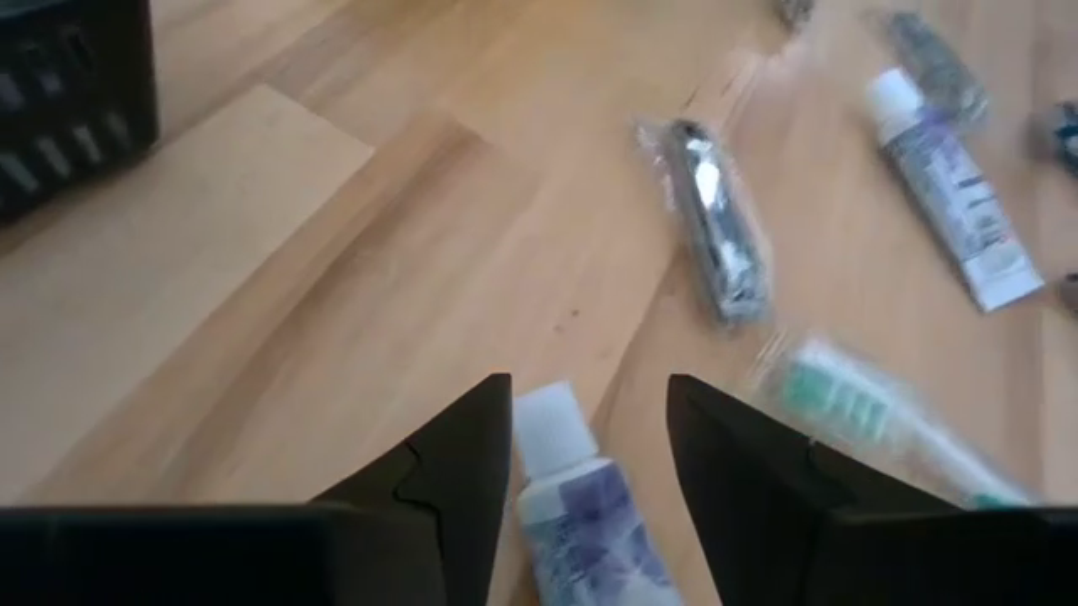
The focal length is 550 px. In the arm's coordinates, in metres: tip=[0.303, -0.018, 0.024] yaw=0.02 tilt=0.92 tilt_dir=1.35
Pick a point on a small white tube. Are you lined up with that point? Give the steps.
Small white tube: pixel (573, 504)
Where the gripper would land if lowered straight down: (555, 439)
Gap right in the picture ≈ 0.003 m
Gap up in the picture ≈ -0.016 m
Picture right, in the arm's axes = (cos(yaw), sin(yaw)) = (cos(0.02), sin(0.02)) = (1.000, 0.020)
Picture up, in the arm's axes = (-sin(yaw), cos(yaw)) = (-0.020, 1.000)
Move = gap right · picture right + gap up · picture up = 0.003 · (1.000, 0.020) + (-0.016) · (-0.020, 1.000) = (0.003, -0.016) m
Goal = tip + move = (0.303, -0.018) + (0.003, -0.016) = (0.306, -0.034) m
Distance to move = √(0.003² + (-0.016)²) = 0.016 m
Lined up (within 0.02 m)? 0.016 < 0.02, so yes
